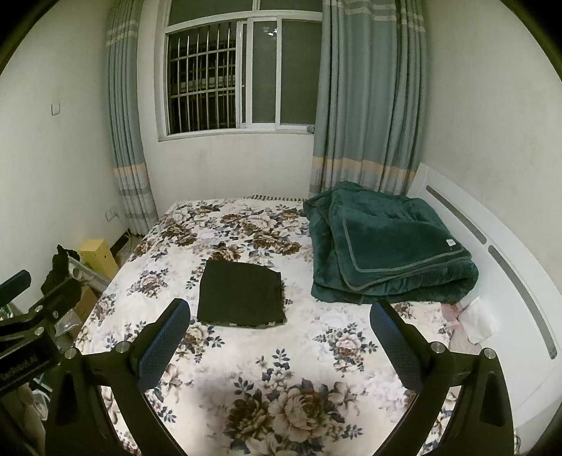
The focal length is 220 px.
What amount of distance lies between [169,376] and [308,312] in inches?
23.15

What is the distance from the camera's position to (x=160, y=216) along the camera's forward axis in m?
2.027

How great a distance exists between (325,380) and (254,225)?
0.944m

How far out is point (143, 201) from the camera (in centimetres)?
177.5

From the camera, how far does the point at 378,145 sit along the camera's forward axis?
1.412 metres

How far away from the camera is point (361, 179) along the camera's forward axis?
62.97 inches

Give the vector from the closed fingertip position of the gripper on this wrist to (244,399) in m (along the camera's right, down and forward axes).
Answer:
(-0.110, 0.465, 0.396)

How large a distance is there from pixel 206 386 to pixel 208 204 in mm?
1240

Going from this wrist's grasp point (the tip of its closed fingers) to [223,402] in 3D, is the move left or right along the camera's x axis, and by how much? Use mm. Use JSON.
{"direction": "left", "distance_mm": 174}

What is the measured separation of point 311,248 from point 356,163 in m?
0.839

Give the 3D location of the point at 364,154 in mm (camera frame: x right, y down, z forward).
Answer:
(651, -637, 1474)

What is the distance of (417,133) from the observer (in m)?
1.297

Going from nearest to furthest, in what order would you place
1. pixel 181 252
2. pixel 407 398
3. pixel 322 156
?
pixel 407 398, pixel 181 252, pixel 322 156

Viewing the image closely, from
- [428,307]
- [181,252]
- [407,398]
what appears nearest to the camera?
[407,398]

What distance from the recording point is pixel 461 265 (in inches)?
27.58

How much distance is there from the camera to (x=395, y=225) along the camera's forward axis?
854mm

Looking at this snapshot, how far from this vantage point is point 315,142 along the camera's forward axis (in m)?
1.452

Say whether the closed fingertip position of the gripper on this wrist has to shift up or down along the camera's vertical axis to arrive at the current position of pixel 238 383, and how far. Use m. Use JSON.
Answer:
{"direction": "down", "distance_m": 0.433}

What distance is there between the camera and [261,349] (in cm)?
68.5

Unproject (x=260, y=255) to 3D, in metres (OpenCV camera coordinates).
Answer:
(-0.098, 0.091, 1.087)

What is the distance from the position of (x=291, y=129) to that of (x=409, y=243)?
124.5cm

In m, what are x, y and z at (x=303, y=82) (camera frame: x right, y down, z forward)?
(0.185, -1.206, 1.360)

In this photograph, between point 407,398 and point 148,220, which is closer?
point 407,398

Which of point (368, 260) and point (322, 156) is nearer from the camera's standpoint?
point (368, 260)

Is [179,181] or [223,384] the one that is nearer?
[223,384]

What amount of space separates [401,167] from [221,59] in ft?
5.815

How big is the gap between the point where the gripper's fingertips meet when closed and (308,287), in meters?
0.829
